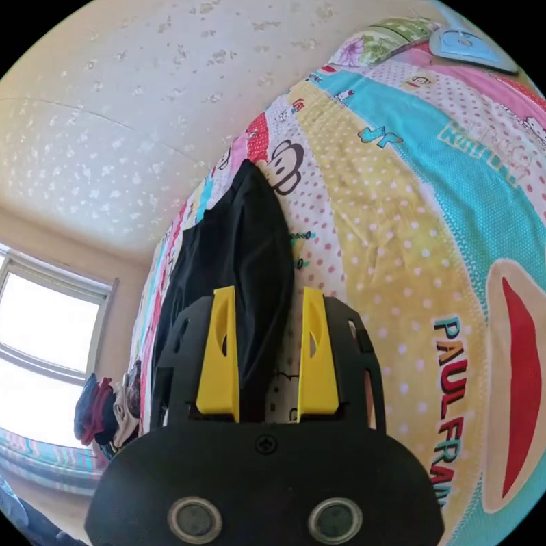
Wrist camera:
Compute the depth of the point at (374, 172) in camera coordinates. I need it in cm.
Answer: about 17.8 centimetres
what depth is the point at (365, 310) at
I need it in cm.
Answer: about 13.4 centimetres
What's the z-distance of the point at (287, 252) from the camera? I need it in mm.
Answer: about 211 millimetres
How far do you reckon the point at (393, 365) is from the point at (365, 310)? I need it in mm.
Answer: about 45 millimetres
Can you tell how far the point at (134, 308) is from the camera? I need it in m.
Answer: about 1.262 metres
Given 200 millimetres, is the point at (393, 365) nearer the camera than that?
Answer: yes
